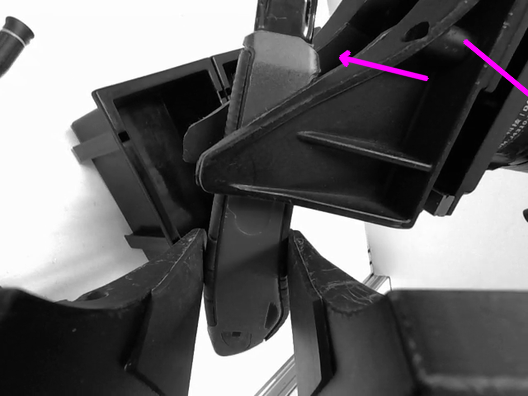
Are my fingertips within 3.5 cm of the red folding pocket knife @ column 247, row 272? yep
